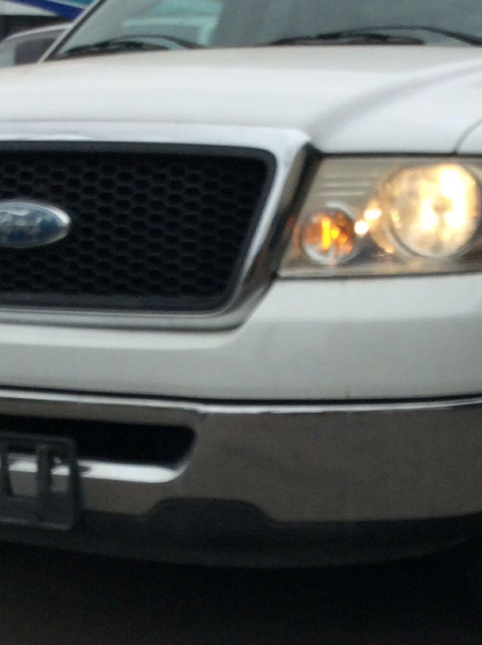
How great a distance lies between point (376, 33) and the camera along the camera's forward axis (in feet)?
13.5

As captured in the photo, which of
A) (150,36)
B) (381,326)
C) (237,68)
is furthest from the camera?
(150,36)

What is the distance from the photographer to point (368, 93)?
3.20 meters

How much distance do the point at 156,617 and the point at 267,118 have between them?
137cm

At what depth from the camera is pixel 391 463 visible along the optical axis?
2.94 meters

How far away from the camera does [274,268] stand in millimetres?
2966

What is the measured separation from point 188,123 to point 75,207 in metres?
0.29

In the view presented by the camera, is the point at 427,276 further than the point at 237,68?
No

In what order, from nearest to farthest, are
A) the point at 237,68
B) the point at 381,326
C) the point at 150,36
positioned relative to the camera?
the point at 381,326, the point at 237,68, the point at 150,36

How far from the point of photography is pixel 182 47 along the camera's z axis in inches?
169

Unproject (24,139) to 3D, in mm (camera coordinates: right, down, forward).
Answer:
(-437, -368, 3179)

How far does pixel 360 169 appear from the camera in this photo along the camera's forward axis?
3.01 meters

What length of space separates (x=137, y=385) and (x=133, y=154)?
46 centimetres

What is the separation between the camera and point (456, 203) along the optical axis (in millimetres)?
2994

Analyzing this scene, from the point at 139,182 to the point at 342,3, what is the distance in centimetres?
145

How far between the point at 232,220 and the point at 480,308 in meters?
0.50

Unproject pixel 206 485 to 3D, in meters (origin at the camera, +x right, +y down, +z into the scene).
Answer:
(-0.07, 0.31, 2.97)

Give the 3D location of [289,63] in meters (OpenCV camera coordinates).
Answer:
(0.11, -0.59, 3.58)

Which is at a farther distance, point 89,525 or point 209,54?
point 209,54

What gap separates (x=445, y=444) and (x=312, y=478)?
0.27m

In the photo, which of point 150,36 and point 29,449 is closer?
point 29,449

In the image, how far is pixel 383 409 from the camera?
292 centimetres

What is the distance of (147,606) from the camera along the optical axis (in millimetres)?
3868
